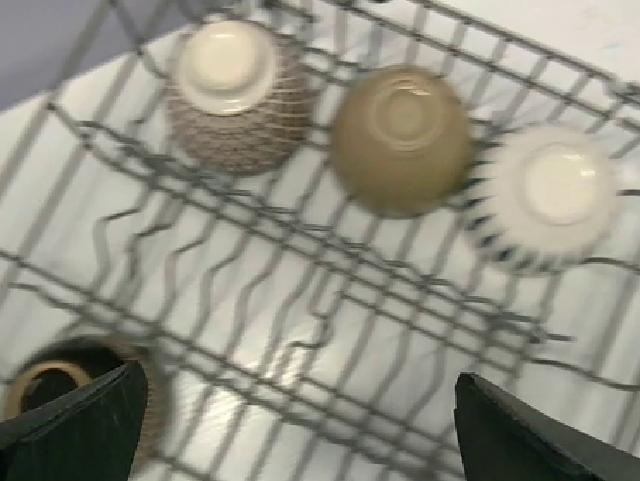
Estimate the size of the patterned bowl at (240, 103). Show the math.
Actual span ≈ 10.5 cm
Edge pixels: (221, 170), (257, 25)
Span in pixels = √((257 - 221)² + (170 - 25)²) = 149 px
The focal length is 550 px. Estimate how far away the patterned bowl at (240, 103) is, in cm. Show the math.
Distance from the camera = focal length · actual span / span in pixels = 550 · 10.5 / 149 = 38.8 cm
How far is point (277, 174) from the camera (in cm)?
44.5
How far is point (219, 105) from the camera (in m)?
0.385
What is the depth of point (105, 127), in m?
0.448
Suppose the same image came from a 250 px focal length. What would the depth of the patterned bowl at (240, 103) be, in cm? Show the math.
Distance from the camera = focal length · actual span / span in pixels = 250 · 10.5 / 149 = 17.6 cm
